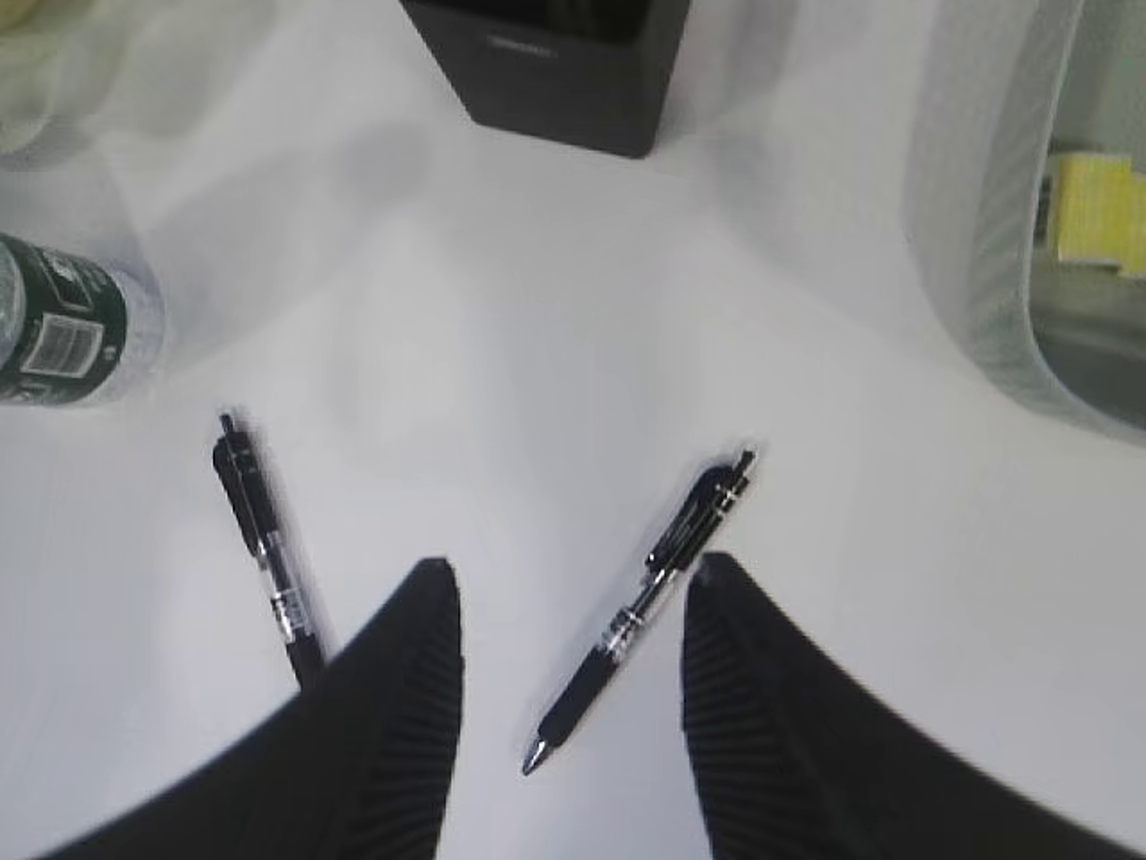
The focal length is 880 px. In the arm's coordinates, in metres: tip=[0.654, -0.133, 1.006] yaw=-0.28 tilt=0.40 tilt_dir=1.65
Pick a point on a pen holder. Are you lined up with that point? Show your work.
Pen holder: pixel (557, 74)
Going straight down, the gripper lands at: (641, 434)
Offset right in the image ≈ -0.023 m
Offset up in the image ≈ 0.117 m
Image right, in the arm's axes = (cos(yaw), sin(yaw)) = (cos(-0.28), sin(-0.28)) = (0.961, -0.276)
Image up, in the arm's axes = (-sin(yaw), cos(yaw)) = (0.276, 0.961)
Move = offset right × image right + offset up × image up = -0.023 × (0.961, -0.276) + 0.117 × (0.276, 0.961) = (0.010, 0.119) m
Goal = tip + move = (0.654, -0.133) + (0.010, 0.119) = (0.664, -0.014) m
Length of the move = √(0.010² + 0.119²) = 0.119 m
Lined up (within 0.02 m)? 0.119 ≥ 0.02, so no
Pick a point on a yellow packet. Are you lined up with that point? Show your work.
Yellow packet: pixel (1093, 205)
Going straight down, the gripper lands at: (641, 434)
Offset right in the image ≈ 0.152 m
Offset up in the image ≈ 0.080 m
Image right, in the arm's axes = (cos(yaw), sin(yaw)) = (cos(-0.28), sin(-0.28)) = (0.961, -0.276)
Image up, in the arm's axes = (-sin(yaw), cos(yaw)) = (0.276, 0.961)
Move = offset right × image right + offset up × image up = 0.152 × (0.961, -0.276) + 0.080 × (0.276, 0.961) = (0.168, 0.035) m
Goal = tip + move = (0.654, -0.133) + (0.168, 0.035) = (0.822, -0.098) m
Length of the move = √(0.168² + 0.035²) = 0.172 m
Lined up (within 0.02 m)? 0.172 ≥ 0.02, so no
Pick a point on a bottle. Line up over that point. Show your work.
Bottle: pixel (63, 323)
Going straight down, the gripper lands at: (641, 434)
Offset right in the image ≈ -0.195 m
Offset up in the image ≈ 0.041 m
Image right, in the arm's axes = (cos(yaw), sin(yaw)) = (cos(-0.28), sin(-0.28)) = (0.961, -0.276)
Image up, in the arm's axes = (-sin(yaw), cos(yaw)) = (0.276, 0.961)
Move = offset right × image right + offset up × image up = -0.195 × (0.961, -0.276) + 0.041 × (0.276, 0.961) = (-0.176, 0.093) m
Goal = tip + move = (0.654, -0.133) + (-0.176, 0.093) = (0.478, -0.040) m
Length of the move = √((-0.176)² + 0.093²) = 0.199 m
Already lined up (within 0.02 m)? 0.199 ≥ 0.02, so no
